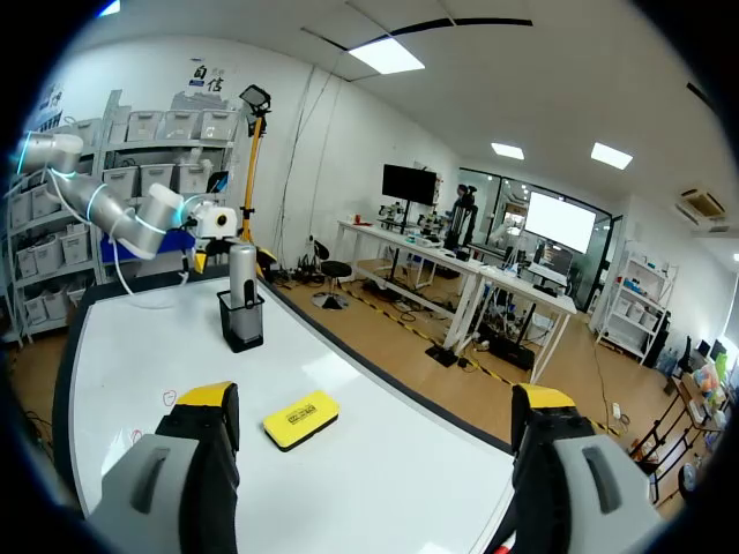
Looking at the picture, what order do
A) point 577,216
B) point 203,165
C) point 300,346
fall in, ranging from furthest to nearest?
point 577,216 > point 203,165 > point 300,346

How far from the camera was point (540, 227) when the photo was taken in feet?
5.420

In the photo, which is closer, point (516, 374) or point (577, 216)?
point (577, 216)

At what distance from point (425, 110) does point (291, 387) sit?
406.6 centimetres

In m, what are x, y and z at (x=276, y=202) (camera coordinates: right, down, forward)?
(-1.085, -0.880, 2.414)

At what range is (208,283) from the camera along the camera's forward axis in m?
0.616

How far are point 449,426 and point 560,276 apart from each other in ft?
6.190

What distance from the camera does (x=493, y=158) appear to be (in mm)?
4448

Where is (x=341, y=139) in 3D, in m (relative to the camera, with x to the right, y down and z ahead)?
(-0.438, -1.836, 2.703)

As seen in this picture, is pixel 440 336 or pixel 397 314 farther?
pixel 397 314

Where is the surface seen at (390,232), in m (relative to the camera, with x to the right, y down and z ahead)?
(0.159, -0.520, 2.482)

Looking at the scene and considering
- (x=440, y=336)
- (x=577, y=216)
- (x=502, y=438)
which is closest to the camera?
(x=502, y=438)

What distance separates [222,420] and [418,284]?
10.931ft

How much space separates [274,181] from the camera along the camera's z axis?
2291 mm

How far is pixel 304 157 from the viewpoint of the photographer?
244.2cm

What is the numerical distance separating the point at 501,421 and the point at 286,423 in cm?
151.1

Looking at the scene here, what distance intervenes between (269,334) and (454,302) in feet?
9.170

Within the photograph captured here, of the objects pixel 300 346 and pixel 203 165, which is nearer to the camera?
pixel 300 346

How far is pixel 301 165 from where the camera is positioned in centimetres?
246.4

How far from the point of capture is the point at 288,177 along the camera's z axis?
2404 mm

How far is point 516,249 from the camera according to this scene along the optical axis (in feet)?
7.437

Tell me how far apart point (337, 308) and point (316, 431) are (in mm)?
2046

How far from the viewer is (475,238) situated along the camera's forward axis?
5431 mm
